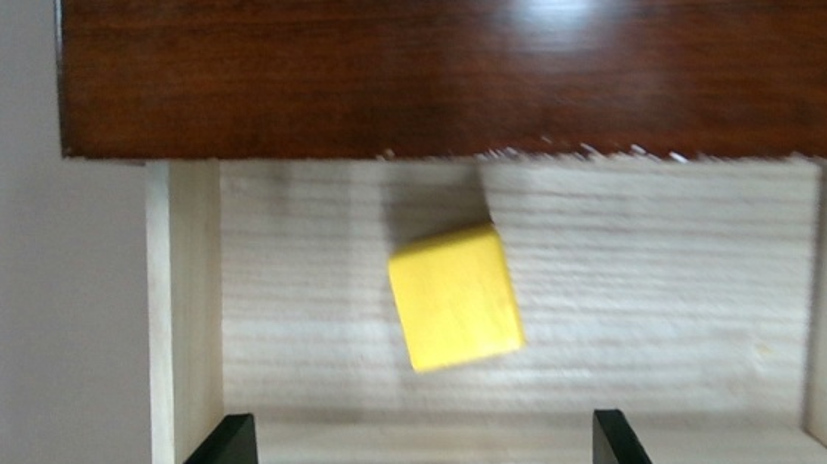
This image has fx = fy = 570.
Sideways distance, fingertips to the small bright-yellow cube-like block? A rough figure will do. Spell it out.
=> Right seven millimetres.
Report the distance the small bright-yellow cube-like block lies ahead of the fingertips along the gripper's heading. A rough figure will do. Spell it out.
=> Seventy-five millimetres.
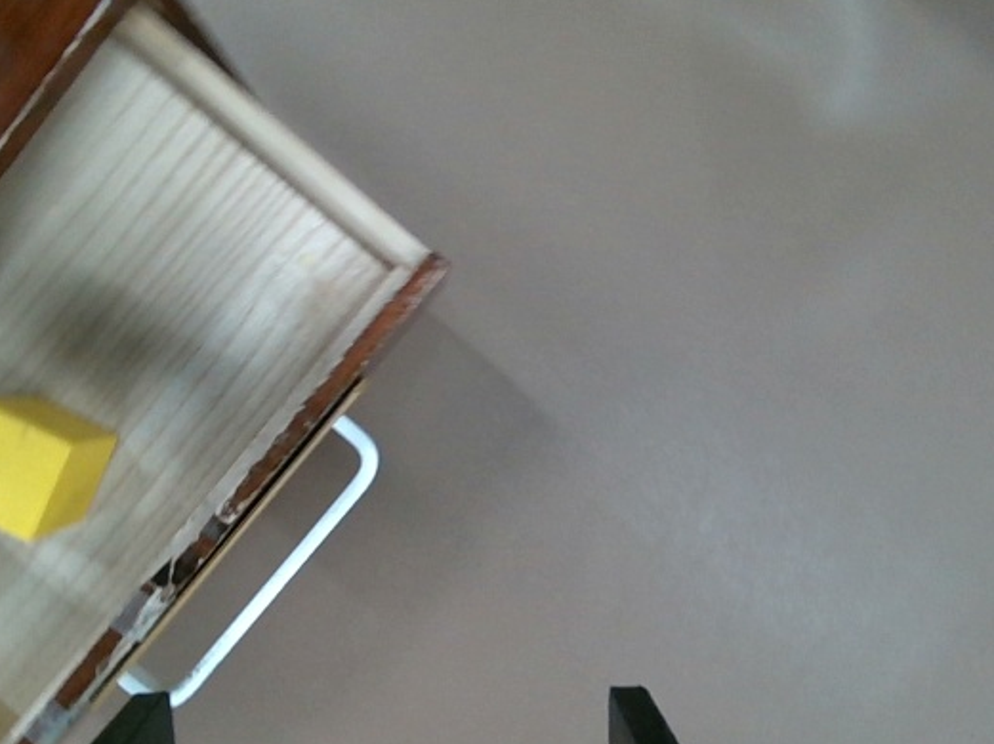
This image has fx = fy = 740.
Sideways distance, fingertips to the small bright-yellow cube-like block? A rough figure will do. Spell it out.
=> Left one hundred sixty-eight millimetres.
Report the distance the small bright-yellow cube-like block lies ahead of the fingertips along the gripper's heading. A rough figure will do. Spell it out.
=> One hundred sixty-two millimetres.
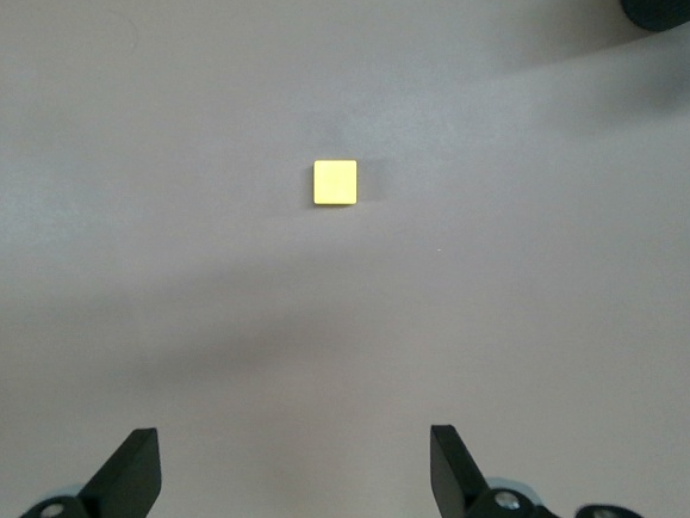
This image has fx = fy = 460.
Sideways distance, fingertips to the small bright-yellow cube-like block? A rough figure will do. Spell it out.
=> Right twenty-six millimetres.
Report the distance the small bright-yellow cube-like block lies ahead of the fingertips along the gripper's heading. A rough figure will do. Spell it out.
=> Three hundred ninety-nine millimetres.
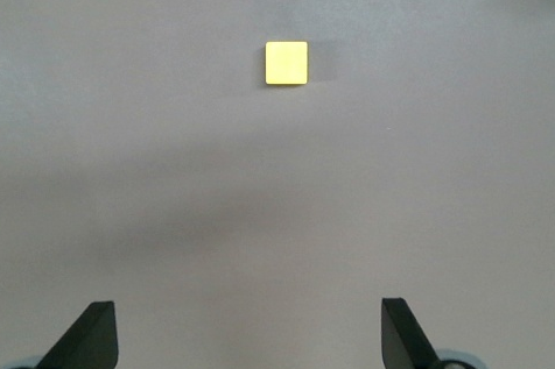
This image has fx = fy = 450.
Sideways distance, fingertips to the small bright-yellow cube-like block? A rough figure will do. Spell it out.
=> Right twenty-two millimetres.
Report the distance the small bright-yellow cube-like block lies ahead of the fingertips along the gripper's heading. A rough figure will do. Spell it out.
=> Three hundred ninety-eight millimetres.
